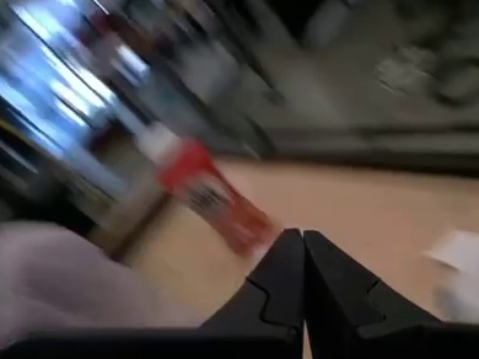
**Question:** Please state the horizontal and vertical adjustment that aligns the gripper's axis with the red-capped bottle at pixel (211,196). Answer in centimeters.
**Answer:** 6.8 to the left, 13.6 down

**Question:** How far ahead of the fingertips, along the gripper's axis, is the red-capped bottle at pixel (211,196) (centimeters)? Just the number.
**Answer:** 35.7

